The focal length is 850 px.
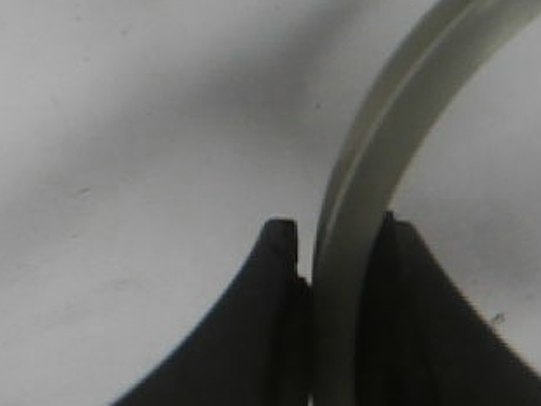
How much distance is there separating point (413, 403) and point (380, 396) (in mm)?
19

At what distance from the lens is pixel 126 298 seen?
207mm

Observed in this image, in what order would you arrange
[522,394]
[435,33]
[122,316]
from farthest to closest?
[122,316]
[435,33]
[522,394]

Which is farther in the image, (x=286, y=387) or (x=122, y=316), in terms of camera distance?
(x=122, y=316)

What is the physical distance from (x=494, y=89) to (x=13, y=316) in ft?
0.404

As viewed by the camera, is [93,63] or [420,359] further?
[93,63]

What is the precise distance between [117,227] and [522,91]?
99 millimetres

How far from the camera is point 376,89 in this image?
18.5 cm

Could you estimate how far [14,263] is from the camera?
20.6 cm

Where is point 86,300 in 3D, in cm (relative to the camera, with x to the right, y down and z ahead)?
(-4.2, 2.2, 20.8)

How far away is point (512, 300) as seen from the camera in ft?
0.662

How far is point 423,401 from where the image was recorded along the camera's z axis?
0.085m

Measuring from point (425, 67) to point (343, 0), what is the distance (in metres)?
0.030

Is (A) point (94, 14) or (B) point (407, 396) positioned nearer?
(B) point (407, 396)

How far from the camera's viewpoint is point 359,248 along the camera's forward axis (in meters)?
0.124

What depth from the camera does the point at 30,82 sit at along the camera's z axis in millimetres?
196

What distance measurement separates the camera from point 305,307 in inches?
4.68

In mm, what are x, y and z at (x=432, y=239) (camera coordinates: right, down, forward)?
(38, 9, 201)

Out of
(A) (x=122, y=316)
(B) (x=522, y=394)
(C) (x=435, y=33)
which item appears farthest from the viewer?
(A) (x=122, y=316)

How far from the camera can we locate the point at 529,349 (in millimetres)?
204

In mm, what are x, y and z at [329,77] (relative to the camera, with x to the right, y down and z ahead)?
(13, -28, 192)

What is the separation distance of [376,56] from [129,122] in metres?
0.058

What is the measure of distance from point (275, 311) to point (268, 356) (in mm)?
11
